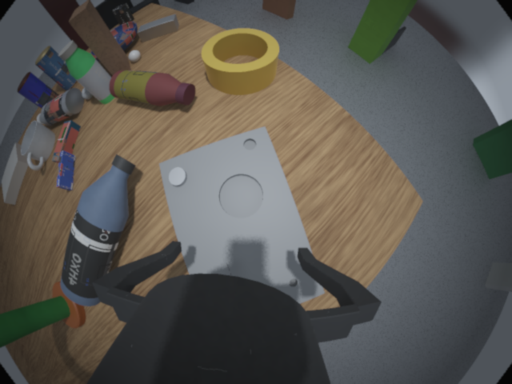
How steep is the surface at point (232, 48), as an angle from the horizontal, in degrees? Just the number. 90
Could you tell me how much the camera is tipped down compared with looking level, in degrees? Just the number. 81
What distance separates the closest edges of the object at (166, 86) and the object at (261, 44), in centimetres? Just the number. 2.6
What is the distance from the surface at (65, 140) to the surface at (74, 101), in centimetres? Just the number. 8.8
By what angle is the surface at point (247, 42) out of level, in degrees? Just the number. 90
